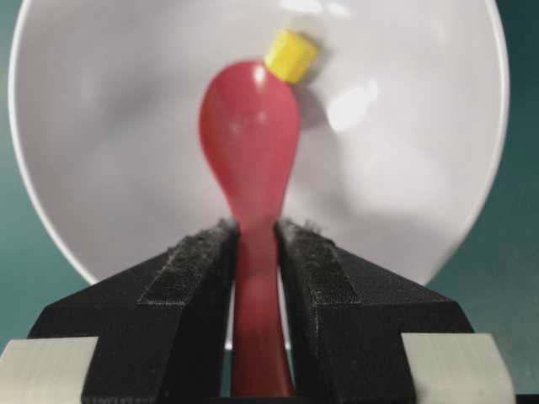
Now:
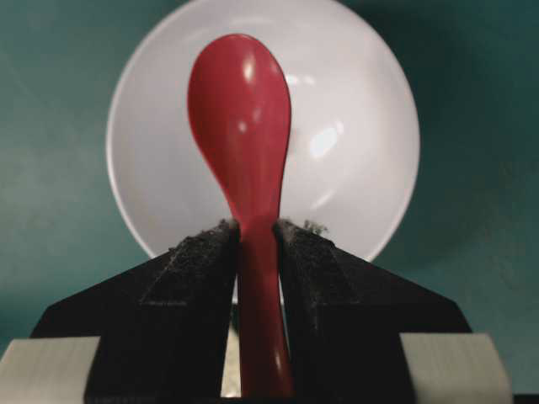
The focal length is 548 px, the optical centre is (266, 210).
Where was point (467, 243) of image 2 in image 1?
[523, 273]
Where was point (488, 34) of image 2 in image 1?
out of view
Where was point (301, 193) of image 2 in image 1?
[305, 176]
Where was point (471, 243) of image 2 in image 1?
[527, 274]
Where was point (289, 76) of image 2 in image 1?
[313, 2]
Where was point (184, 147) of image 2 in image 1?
[143, 88]
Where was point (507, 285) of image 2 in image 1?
out of view
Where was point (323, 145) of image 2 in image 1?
[347, 111]
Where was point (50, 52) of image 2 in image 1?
out of view
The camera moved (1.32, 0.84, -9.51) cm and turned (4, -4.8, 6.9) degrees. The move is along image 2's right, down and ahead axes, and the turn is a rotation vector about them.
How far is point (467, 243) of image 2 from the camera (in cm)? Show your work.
Same point in image 1: (523, 273)
Lens distortion: small
Without the rotation = (523, 273) rotated by (-4, 4.8, -6.9) degrees = (592, 280)
Shift in x = 592 − 467 = 125 px
Pixels from centre = 592 − 266 = 326 px
Depth = (focal length × move right − pixels from centre × move ahead) ÷ shift = (548 × 1.32 − 326 × (-9.51)) ÷ 125 = (723.36 − (-3100.26)) ÷ 125 = 3823.62 ÷ 125 = 30.6 cm
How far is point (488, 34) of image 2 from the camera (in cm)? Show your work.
Same point in image 1: out of view, so can't triangulate
Estimated depth ≈ 29.1 cm
